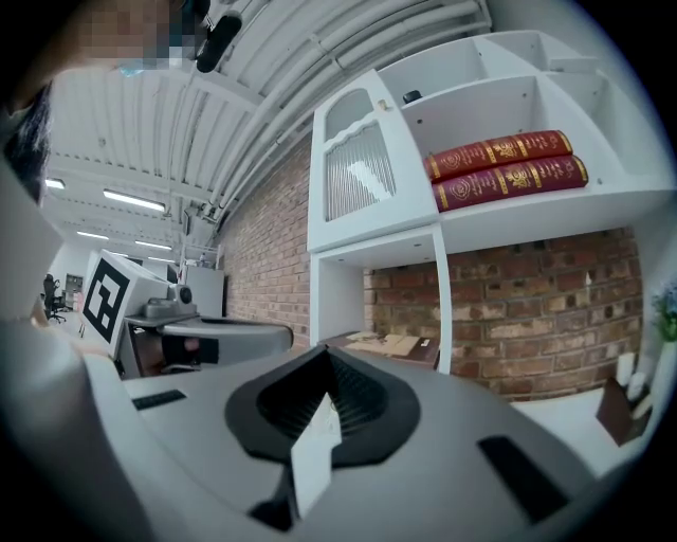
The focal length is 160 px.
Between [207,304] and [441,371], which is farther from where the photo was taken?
[207,304]

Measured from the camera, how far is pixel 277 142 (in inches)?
46.81

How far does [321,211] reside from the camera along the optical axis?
1.260 ft

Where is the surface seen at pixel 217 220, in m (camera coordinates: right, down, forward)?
(-2.039, -0.900, 2.488)

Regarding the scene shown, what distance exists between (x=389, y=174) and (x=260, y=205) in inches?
62.12

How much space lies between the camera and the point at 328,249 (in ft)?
1.210

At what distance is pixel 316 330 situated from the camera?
0.364 m

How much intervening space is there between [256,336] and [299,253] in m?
0.863

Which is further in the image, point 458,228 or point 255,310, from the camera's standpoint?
point 255,310

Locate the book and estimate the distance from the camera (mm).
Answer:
[389,345], 300 mm

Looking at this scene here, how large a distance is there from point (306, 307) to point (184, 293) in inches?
29.32

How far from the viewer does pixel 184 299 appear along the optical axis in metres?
0.135

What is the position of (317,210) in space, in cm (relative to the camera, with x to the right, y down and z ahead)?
(-3.2, -15.4, 39.3)

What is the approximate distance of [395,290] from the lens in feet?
1.810

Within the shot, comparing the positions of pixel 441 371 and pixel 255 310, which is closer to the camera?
pixel 441 371

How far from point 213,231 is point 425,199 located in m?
3.881

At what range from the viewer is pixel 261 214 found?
1.462 meters

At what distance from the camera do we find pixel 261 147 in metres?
1.223
